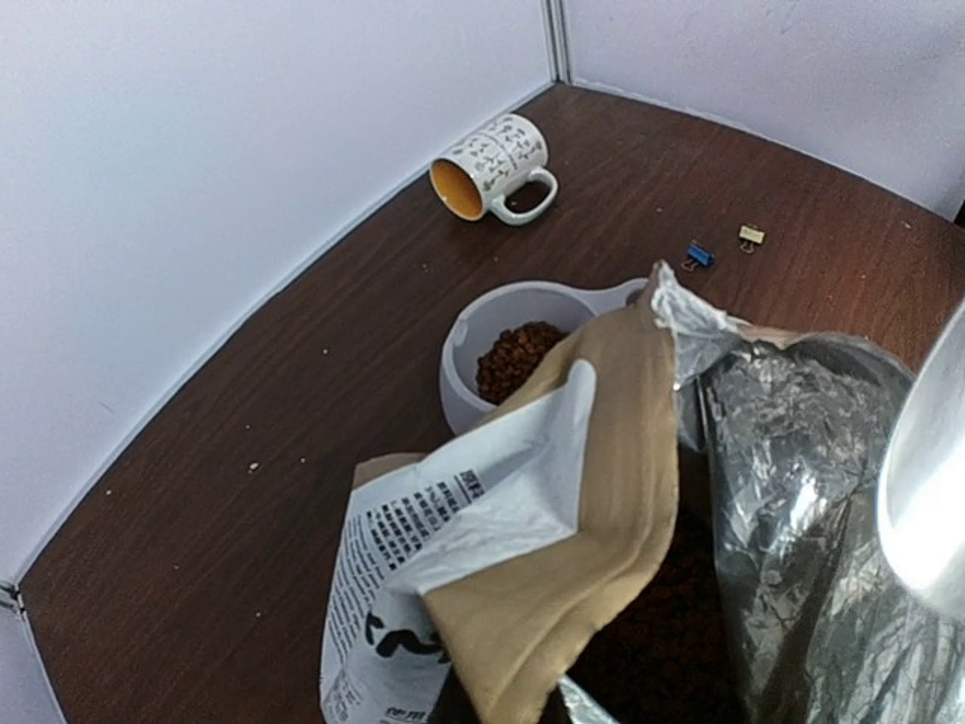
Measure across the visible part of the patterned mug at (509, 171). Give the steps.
Physical size ~ 13.5 cm
Edges: (451, 210), (546, 147)
Apparent size = sqrt((546 - 451)**2 + (210 - 147)**2) = 114 px
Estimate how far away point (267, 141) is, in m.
0.50
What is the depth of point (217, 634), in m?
0.35
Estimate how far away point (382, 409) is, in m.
0.45
